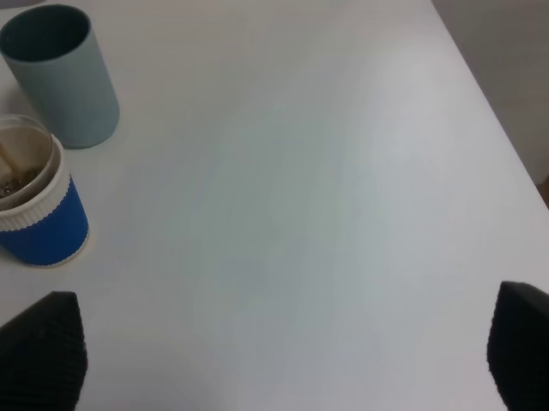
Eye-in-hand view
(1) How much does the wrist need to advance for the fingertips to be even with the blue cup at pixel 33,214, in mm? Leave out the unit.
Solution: 201
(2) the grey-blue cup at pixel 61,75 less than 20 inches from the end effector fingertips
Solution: Yes.
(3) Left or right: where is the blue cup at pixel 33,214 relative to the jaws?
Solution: left
